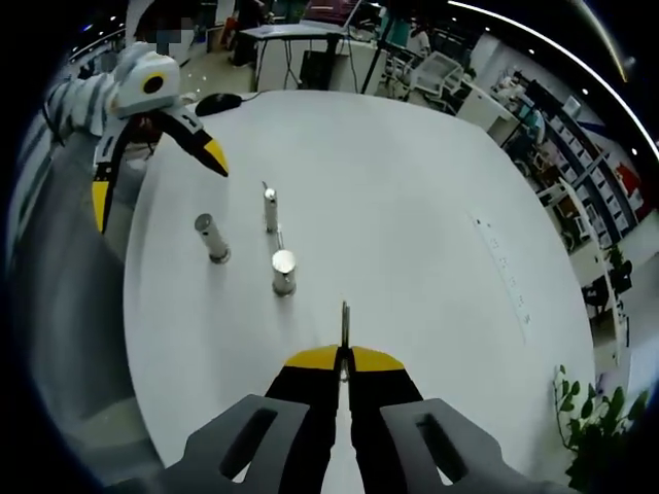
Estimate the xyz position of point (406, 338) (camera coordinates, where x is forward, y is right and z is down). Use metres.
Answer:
(0.230, 0.077, 0.099)

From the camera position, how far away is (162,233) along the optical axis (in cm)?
21.4

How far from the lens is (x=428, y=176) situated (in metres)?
0.387

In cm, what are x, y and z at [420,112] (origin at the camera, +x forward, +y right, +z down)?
(56.6, 26.1, -45.0)

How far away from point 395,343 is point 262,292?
15.6 cm

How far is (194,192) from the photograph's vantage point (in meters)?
0.252

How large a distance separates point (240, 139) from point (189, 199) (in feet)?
0.490

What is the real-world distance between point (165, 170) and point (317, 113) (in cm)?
33.0

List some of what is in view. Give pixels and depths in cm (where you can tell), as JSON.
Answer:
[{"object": "cotter pin", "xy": [345, 320]}, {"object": "short distance", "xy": [282, 273], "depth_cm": 16.8}]

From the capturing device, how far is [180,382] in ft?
0.488

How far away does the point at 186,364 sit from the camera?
0.525 feet

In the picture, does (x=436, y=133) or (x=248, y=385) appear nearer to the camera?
(x=248, y=385)

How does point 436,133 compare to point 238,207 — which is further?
point 436,133

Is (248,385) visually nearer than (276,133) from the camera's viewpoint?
Yes

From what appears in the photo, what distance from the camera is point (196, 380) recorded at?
6.13 inches

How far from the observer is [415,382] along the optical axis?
0.207 metres

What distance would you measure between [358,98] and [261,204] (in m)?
0.466

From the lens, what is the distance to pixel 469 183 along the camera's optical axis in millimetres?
425
